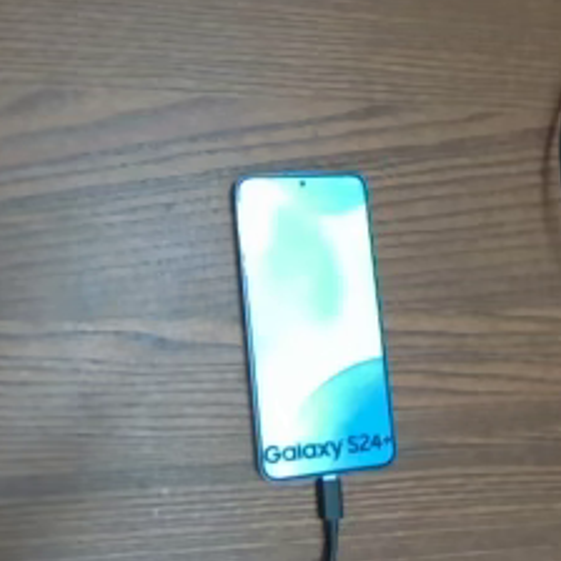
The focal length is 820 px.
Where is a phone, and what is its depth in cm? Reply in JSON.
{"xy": [306, 261], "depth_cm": 43.2}
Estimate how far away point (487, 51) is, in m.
0.496
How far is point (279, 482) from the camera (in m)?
0.418
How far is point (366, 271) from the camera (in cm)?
44.0
